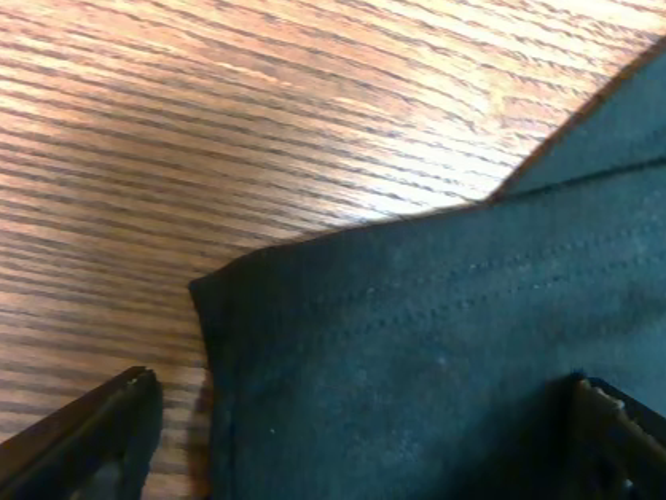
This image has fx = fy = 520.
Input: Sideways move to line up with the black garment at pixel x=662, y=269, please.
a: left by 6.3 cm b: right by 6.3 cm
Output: b
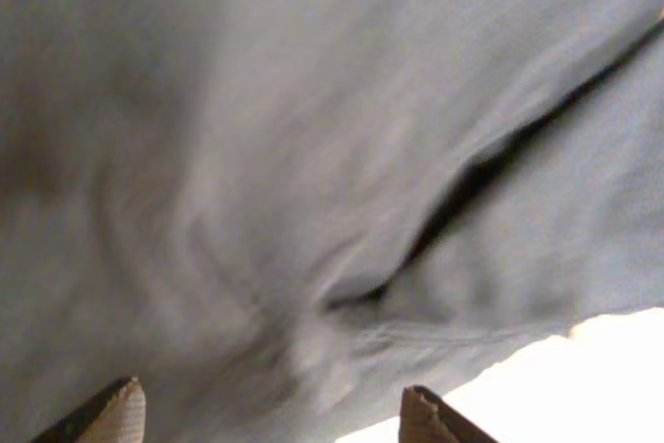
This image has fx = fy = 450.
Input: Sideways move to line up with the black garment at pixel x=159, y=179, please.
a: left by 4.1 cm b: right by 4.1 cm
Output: a
